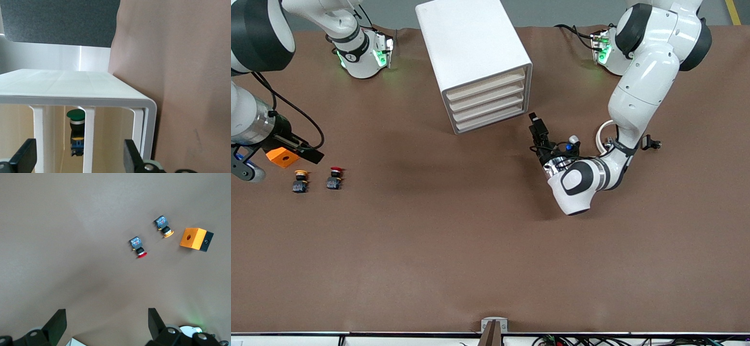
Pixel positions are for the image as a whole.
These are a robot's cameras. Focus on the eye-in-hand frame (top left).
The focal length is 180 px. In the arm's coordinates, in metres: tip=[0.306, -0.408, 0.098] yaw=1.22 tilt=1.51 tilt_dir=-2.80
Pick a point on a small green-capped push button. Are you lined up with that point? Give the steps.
Small green-capped push button: at (75, 130)
Spot straight below the gripper: (191, 154)
Gap right in the picture ≈ -0.123 m
Gap up in the picture ≈ 0.094 m
Picture right, in the arm's axes = (cos(yaw), sin(yaw)) = (cos(1.22), sin(1.22)) = (0.344, 0.939)
Picture up, in the arm's axes = (-sin(yaw), cos(yaw)) = (-0.939, 0.344)
Move = gap right · picture right + gap up · picture up = -0.123 · (0.344, 0.939) + 0.094 · (-0.939, 0.344) = (-0.131, -0.083) m
Goal = tip + move = (0.306, -0.408) + (-0.131, -0.083) = (0.175, -0.491) m
Length of the move = √((-0.131)² + (-0.083)²) = 0.155 m
Lined up (within 0.02 m)? 0.155 ≥ 0.02, so no
